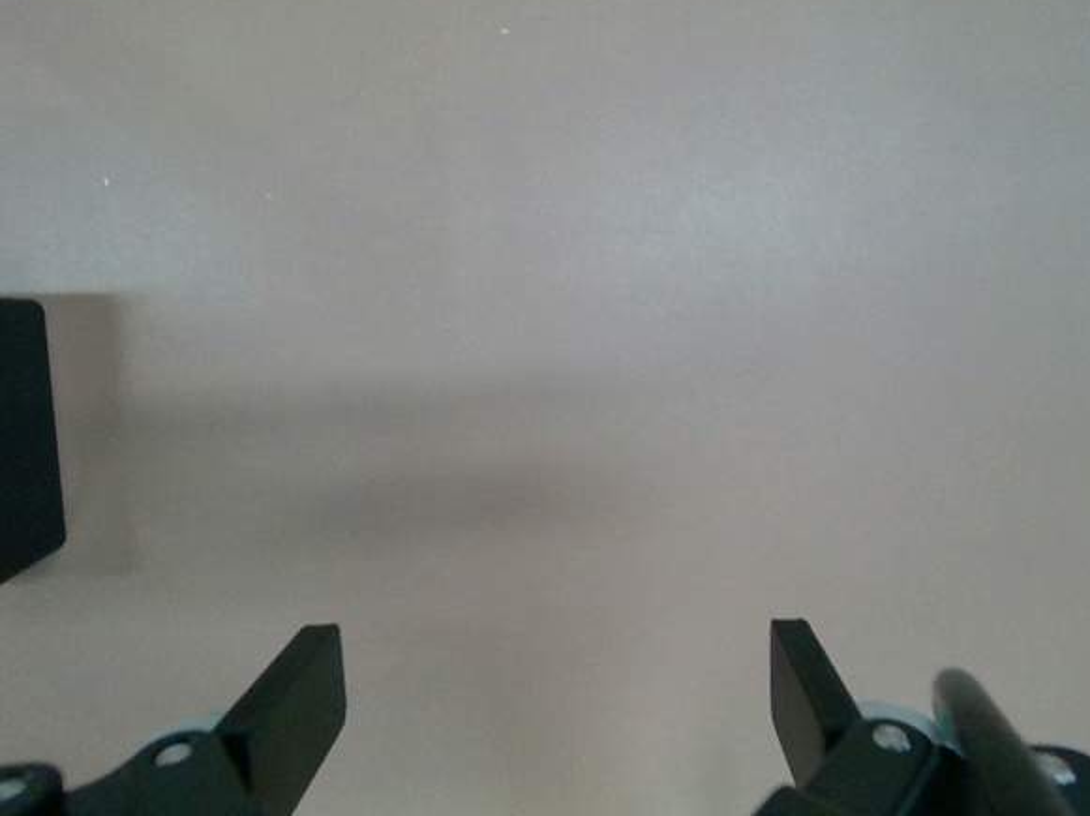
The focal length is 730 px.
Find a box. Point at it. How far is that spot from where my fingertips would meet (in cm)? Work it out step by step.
Where the fingertips would meet: at (557, 633), depth ≈ 16.4 cm
Box: at (23, 443), depth ≈ 58.8 cm
Forward = object depth − fingertip depth = 58.8 − 16.4 = 42.4 cm
Right of the fingertips ≈ -46.5 cm
Down from the fingertips ≈ 0.2 cm
Distance = √(forward² + right² + down²) = √(42.4² + (-46.5)² + 0.2²) = 62.9 cm
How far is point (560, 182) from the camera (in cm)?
60.9
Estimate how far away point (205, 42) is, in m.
0.60
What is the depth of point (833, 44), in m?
0.59
